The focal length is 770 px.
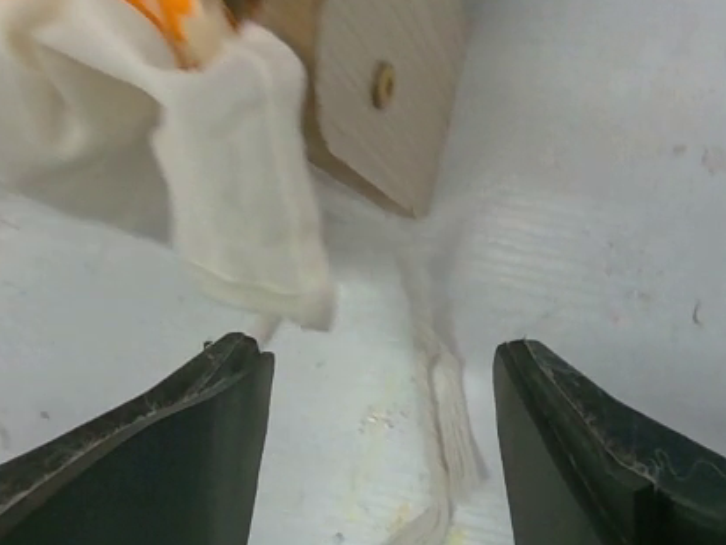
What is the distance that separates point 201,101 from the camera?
0.442 ft

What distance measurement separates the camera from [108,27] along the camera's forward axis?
145 millimetres

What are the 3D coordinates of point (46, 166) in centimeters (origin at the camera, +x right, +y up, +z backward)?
(-7.6, 2.6, -18.5)

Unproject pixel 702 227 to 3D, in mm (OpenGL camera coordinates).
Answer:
(119, 16, -262)

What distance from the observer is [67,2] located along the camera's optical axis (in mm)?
152

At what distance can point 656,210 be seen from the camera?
0.266 m

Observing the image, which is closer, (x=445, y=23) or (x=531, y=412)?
(x=531, y=412)

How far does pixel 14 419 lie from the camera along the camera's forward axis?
0.323 metres

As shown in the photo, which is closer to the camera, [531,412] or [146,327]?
[531,412]

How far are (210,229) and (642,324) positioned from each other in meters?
0.178

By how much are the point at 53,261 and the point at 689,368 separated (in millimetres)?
253

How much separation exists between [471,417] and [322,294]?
0.481 feet

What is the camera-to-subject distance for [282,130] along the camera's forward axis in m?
0.137

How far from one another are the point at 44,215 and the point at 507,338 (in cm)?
19.9

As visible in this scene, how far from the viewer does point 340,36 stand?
15.8 cm

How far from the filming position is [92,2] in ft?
0.488

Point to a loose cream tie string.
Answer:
(445, 452)

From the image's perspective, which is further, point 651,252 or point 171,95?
point 651,252
